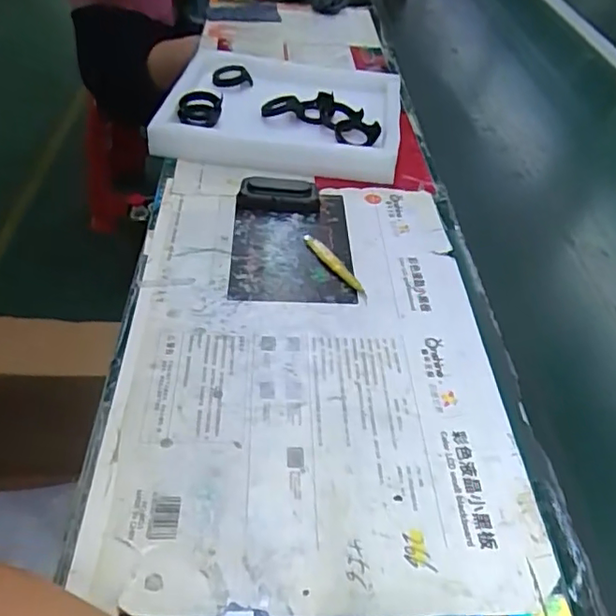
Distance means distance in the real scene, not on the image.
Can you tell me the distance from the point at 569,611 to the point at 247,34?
49.13 inches

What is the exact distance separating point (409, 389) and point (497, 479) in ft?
0.37

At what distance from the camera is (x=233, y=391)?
53.8 cm

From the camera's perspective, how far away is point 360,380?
0.56 metres

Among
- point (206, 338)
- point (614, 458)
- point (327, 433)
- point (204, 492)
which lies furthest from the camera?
point (614, 458)

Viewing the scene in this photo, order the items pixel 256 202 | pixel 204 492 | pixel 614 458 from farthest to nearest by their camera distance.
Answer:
pixel 614 458
pixel 256 202
pixel 204 492

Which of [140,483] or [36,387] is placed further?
[36,387]

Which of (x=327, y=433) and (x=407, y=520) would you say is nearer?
(x=407, y=520)

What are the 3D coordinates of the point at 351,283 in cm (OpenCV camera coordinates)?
(5.0, -2.8, 65.1)

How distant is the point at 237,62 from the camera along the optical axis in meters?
1.02

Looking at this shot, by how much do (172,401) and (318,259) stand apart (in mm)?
256

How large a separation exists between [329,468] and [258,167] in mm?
476

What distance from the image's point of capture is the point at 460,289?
66.5cm

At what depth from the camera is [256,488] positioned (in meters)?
0.47

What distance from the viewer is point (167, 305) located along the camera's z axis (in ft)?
2.02

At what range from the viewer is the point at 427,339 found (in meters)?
0.60

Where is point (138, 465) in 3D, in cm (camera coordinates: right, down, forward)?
(-14.3, 13.3, 47.8)

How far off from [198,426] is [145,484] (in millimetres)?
67

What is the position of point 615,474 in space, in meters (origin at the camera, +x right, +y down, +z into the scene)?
(0.575, 0.311, 1.061)

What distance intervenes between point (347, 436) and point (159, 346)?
208 millimetres

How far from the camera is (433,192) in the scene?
81.1 cm

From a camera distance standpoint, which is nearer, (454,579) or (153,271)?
(454,579)

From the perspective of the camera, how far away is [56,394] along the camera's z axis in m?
1.10
